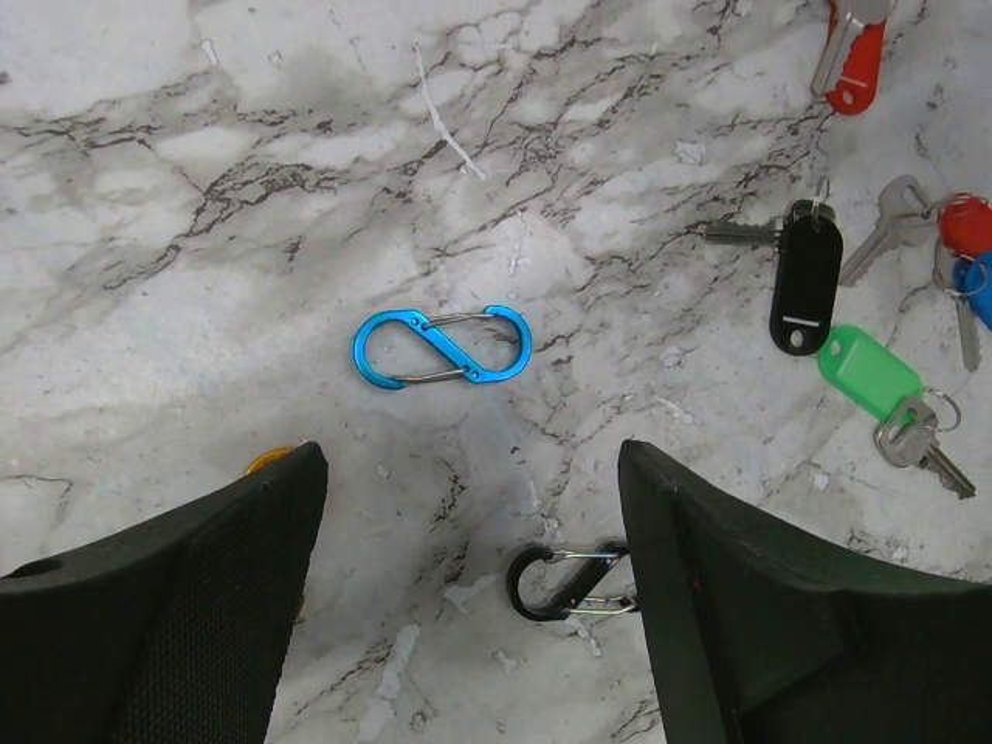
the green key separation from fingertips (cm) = 15.2
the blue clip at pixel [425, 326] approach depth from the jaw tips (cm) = 4.0
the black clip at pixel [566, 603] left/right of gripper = right
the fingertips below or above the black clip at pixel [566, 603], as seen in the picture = above
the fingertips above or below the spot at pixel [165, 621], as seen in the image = above
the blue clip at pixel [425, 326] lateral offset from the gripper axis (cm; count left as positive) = +1.4
